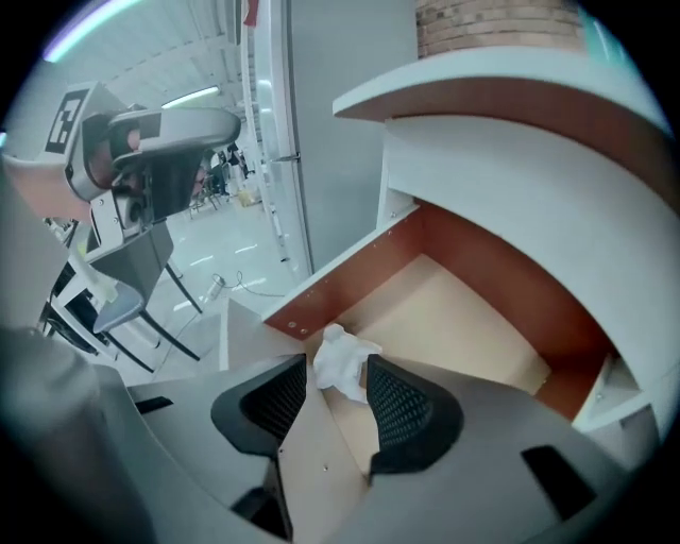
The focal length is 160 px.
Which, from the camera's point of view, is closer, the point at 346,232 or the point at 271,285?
the point at 346,232

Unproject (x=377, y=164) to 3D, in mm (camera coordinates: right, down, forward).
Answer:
(144, -406, 510)

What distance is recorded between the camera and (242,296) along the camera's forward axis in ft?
3.222

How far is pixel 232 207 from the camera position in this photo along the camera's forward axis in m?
2.189

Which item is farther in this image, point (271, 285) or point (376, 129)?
point (271, 285)

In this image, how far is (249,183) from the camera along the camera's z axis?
1.785 m

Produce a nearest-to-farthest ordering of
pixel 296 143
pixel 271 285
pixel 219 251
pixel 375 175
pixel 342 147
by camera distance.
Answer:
1. pixel 296 143
2. pixel 342 147
3. pixel 375 175
4. pixel 271 285
5. pixel 219 251

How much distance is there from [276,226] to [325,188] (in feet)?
2.072

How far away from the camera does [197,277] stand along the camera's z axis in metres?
1.129

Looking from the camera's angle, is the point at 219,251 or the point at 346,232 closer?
the point at 346,232

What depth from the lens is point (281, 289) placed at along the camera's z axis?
101.4 centimetres

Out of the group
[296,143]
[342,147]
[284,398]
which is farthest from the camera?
[342,147]

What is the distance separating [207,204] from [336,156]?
352.1 cm

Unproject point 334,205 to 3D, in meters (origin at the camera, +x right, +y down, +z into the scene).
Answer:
(-0.015, -0.246, 0.541)

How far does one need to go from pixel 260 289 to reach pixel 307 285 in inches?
38.07

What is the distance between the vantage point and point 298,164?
409 millimetres

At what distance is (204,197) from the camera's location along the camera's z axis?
2474 millimetres

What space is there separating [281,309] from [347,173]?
19.59 inches

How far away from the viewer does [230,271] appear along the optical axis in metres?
1.174

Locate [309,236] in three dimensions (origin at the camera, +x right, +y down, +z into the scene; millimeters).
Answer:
(-104, -141, 569)

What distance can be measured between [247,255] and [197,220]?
1828 millimetres

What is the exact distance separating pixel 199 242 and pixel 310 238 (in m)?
1.828

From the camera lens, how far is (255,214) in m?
1.884
